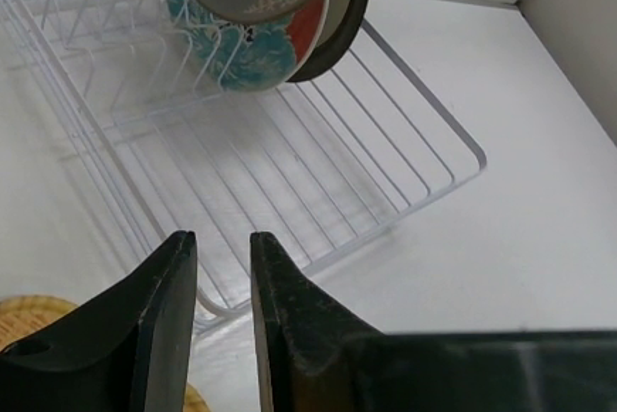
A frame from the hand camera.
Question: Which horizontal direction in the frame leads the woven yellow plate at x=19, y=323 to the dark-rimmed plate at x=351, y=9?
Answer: right

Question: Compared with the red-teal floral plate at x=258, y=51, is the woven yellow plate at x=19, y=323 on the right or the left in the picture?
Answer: left

